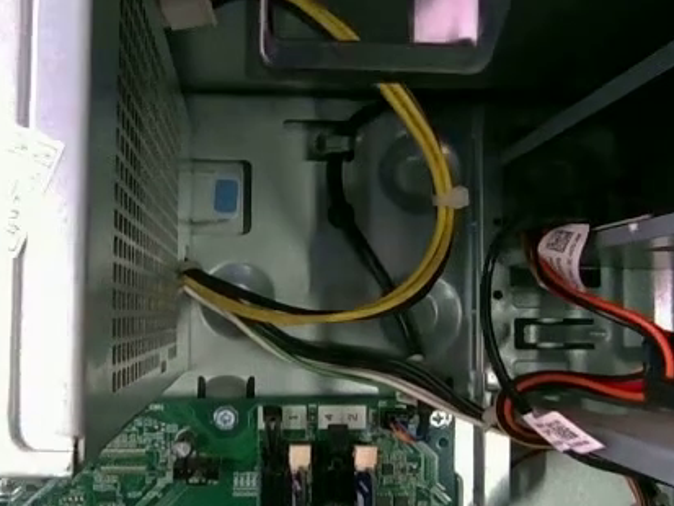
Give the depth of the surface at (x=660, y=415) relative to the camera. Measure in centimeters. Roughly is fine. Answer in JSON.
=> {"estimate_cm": 16}
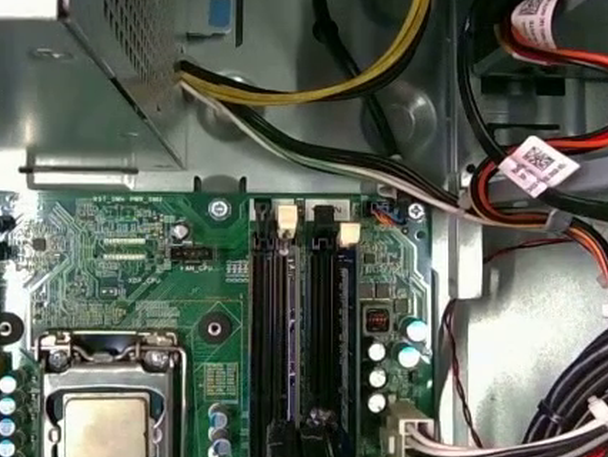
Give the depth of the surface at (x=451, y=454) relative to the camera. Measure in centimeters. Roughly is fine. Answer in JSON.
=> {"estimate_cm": 18}
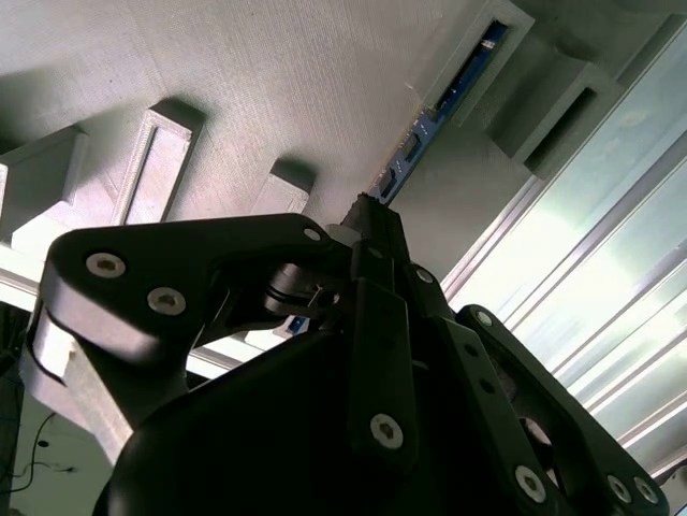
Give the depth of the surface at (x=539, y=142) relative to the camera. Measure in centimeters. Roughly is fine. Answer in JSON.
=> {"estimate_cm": 14}
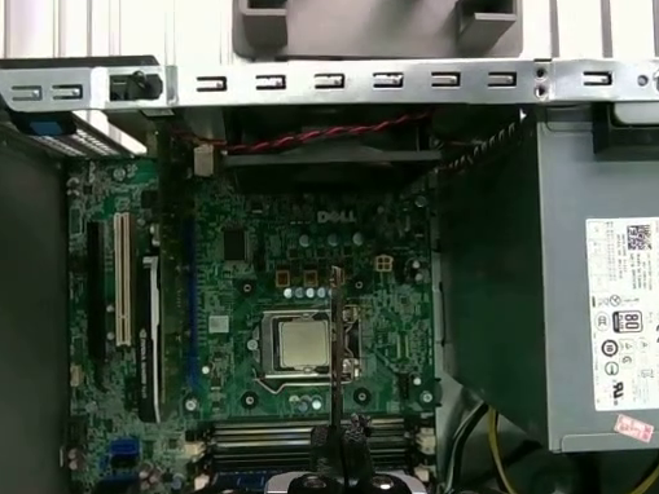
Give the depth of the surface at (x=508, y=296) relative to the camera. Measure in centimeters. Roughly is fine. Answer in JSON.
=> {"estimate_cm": 25}
